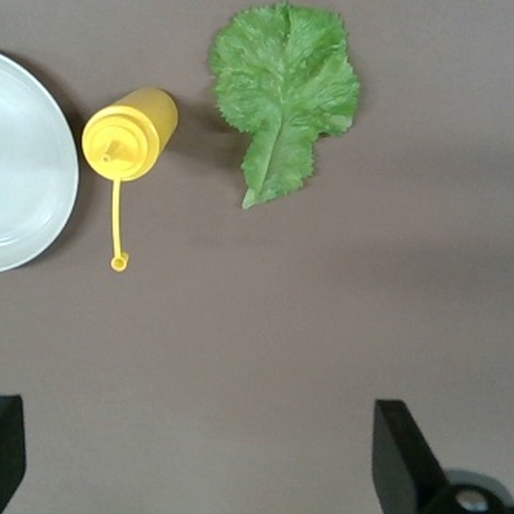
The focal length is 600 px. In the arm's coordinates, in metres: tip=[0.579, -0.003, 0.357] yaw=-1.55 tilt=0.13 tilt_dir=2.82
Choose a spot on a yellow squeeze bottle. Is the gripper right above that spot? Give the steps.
Yellow squeeze bottle: at (124, 139)
Spot straight below the gripper: (243, 170)
Gap right in the image ≈ -0.066 m
Gap up in the image ≈ 0.045 m
Image right, in the arm's axes = (cos(yaw), sin(yaw)) = (cos(-1.55), sin(-1.55)) = (0.021, -1.000)
Image up, in the arm's axes = (-sin(yaw), cos(yaw)) = (1.000, 0.021)
Move = gap right × image right + gap up × image up = -0.066 × (0.021, -1.000) + 0.045 × (1.000, 0.021) = (0.044, 0.067) m
Target = tip + move = (0.579, -0.003) + (0.044, 0.067) = (0.623, 0.064) m
Distance to move = √(0.044² + 0.067²) = 0.080 m
Lined up (within 0.02 m)? 0.080 ≥ 0.02, so no
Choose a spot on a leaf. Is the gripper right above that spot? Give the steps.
Leaf: at (286, 76)
Spot straight below the gripper: (243, 170)
Gap right in the image ≈ 0.036 m
Gap up in the image ≈ 0.075 m
Image right, in the arm's axes = (cos(yaw), sin(yaw)) = (cos(-1.55), sin(-1.55)) = (0.021, -1.000)
Image up, in the arm's axes = (-sin(yaw), cos(yaw)) = (1.000, 0.021)
Move = gap right × image right + gap up × image up = 0.036 × (0.021, -1.000) + 0.075 × (1.000, 0.021) = (0.076, -0.034) m
Target = tip + move = (0.579, -0.003) + (0.076, -0.034) = (0.655, -0.037) m
Distance to move = √(0.076² + (-0.034)²) = 0.083 m
Lined up (within 0.02 m)? 0.083 ≥ 0.02, so no
